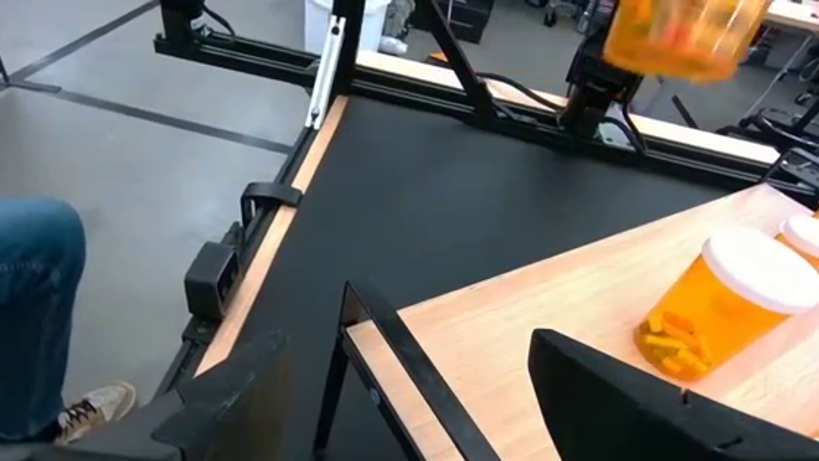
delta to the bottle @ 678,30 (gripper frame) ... right: 8.2 centimetres, then up: 7.2 centimetres, then forward: 5.7 centimetres
